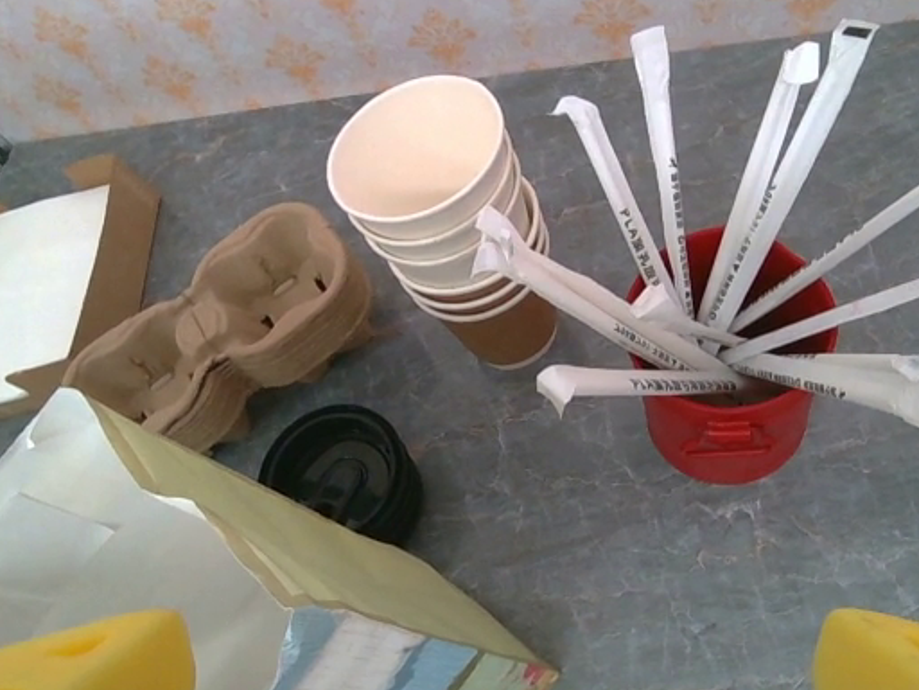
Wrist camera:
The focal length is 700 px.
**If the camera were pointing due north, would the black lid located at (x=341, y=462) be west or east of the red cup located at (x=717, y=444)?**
west

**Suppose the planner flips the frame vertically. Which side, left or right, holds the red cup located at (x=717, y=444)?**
right

